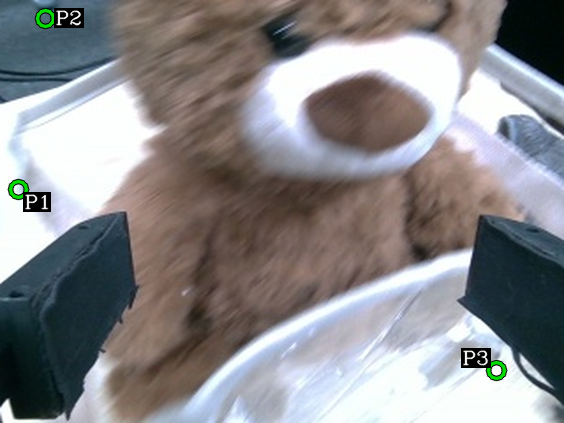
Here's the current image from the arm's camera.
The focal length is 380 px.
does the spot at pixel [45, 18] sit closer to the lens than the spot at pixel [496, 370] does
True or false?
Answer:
False.
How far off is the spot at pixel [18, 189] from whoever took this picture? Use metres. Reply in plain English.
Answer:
It's about 0.32 meters away.
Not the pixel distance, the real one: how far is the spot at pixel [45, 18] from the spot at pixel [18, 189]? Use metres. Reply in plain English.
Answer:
I'd say 1.40 meters.
